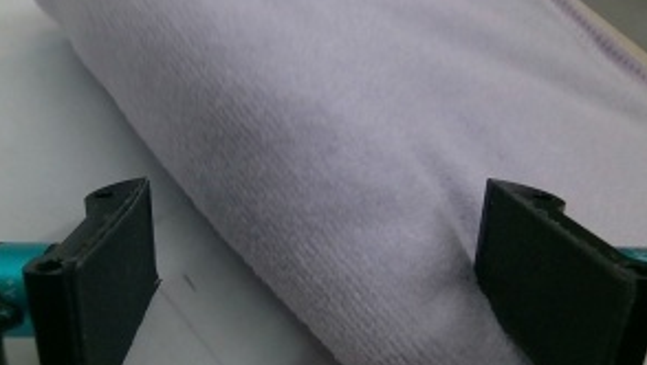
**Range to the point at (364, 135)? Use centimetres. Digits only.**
9.7

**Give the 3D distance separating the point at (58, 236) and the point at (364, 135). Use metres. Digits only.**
0.069

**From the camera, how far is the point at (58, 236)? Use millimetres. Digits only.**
98

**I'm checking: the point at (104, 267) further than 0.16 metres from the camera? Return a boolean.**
false

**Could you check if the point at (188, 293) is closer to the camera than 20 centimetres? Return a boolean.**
true

